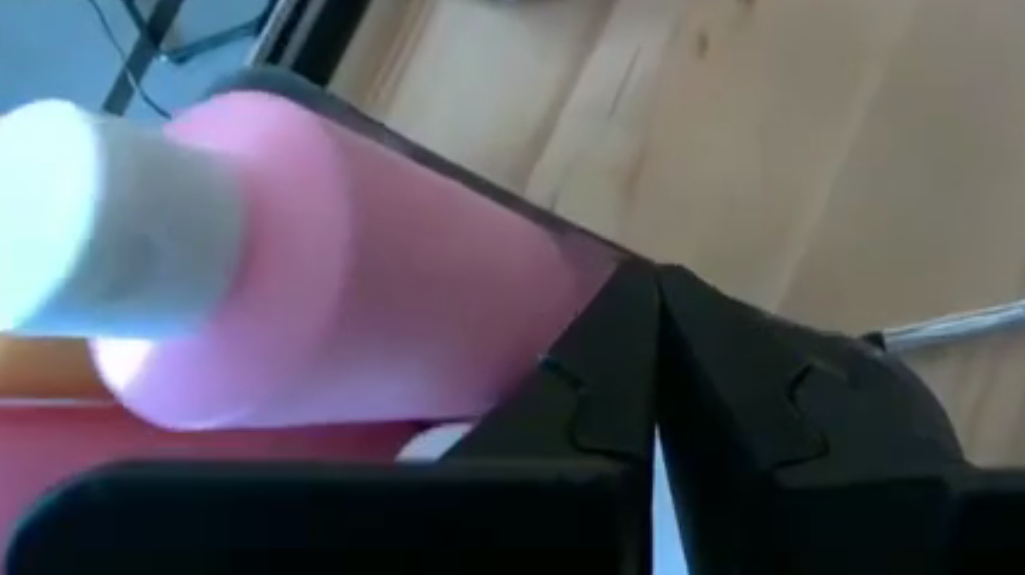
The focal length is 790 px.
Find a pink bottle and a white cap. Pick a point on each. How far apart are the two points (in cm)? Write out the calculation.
Pink bottle: at (300, 283), depth ≈ 10.1 cm
White cap: at (90, 230), depth ≈ 8.2 cm
Difference in the image plane ≈ 1.7 cm
Depth difference = 10.1 - 8.2 = 1.9 cm
Straight-line distance = sqrt(difference in the image plane^2 + depth difference^2) = sqrt(1.7^2 + 1.9^2) = 2.5 cm
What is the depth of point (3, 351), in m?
0.12
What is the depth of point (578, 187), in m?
0.25
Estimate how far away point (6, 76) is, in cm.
178.7
